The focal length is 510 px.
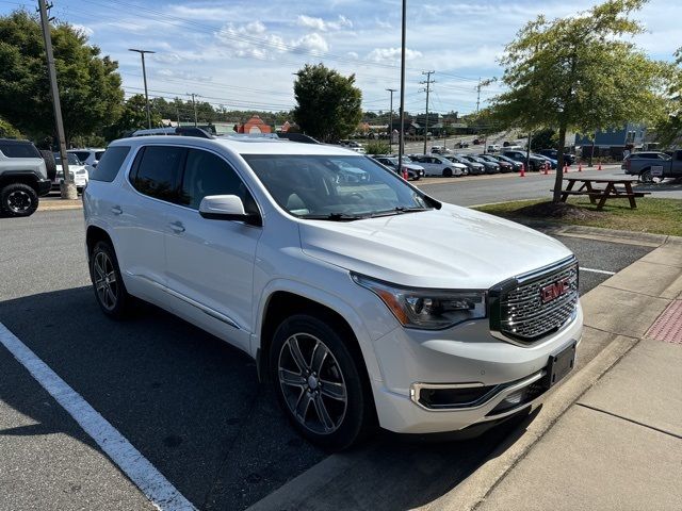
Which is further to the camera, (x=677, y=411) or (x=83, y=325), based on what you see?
(x=83, y=325)

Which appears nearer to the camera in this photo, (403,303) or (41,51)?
(403,303)

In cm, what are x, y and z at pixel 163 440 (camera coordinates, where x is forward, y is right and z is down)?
(308, -107, 111)

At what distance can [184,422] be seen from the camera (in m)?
3.29

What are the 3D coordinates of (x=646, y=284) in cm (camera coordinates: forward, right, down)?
(639, 380, 37)

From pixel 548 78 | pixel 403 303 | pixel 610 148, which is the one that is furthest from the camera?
pixel 610 148

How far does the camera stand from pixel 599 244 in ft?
29.8

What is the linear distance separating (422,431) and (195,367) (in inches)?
86.1

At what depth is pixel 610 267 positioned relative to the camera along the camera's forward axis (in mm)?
7324

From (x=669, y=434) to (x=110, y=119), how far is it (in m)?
35.0

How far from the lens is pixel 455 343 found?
2.44 m

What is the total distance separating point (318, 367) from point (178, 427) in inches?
41.1

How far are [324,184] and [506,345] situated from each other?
1809 mm

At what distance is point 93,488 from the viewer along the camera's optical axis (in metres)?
2.64

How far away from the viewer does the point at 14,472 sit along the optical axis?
275 centimetres

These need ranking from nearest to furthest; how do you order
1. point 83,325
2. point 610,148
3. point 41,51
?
point 83,325 < point 41,51 < point 610,148

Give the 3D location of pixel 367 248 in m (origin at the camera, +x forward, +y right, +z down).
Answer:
(2.76, 0.14, -0.04)

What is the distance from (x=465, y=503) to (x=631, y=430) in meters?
1.34

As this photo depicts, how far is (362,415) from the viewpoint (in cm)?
269

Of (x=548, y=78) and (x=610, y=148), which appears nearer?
(x=548, y=78)

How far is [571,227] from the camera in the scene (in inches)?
418

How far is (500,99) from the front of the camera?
41.1 ft

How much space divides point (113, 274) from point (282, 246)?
269 centimetres
